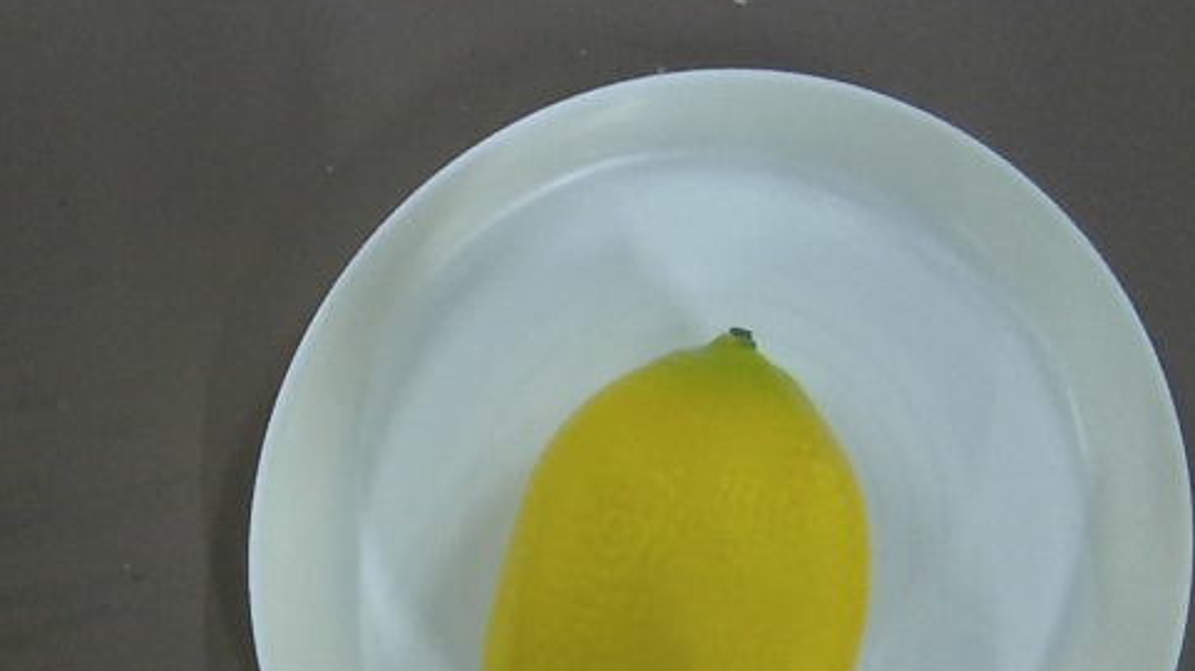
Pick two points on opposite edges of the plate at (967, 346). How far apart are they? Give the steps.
Physical span ≈ 18.7 cm
Opposite edges: (252, 515), (1188, 515)
Span in pixels = 1188 − 252 = 936 px
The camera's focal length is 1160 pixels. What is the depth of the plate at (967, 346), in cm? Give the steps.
Distance = focal length × physical span / span in pixels = 1160 × 18.7 / 936 = 23.2 cm
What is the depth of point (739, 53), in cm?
24.0
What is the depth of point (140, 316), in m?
0.233
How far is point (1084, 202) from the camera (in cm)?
24.5
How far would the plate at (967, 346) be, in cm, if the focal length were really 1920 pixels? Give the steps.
Distance = focal length × physical span / span in pixels = 1920 × 18.7 / 936 = 38.4 cm
